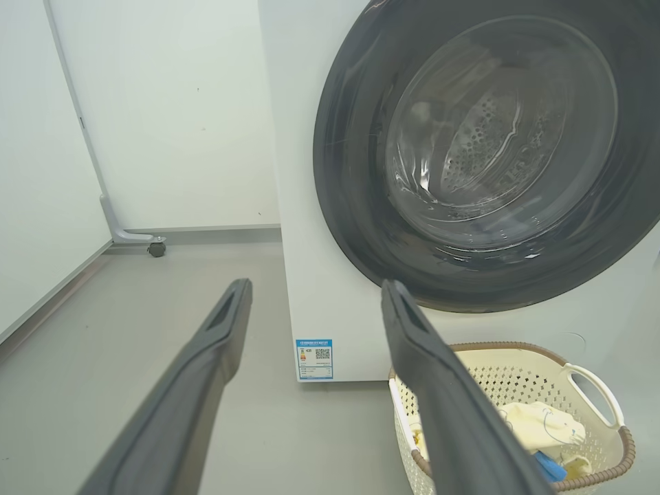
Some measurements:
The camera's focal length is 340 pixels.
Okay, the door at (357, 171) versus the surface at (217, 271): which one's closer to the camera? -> The door at (357, 171).
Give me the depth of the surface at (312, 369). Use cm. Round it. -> 63 cm.
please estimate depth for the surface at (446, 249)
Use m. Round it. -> 0.51 m.
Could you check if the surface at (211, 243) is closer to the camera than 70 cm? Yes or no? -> No.
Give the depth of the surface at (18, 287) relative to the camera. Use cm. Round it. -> 77 cm.
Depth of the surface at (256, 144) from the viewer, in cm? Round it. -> 103 cm.
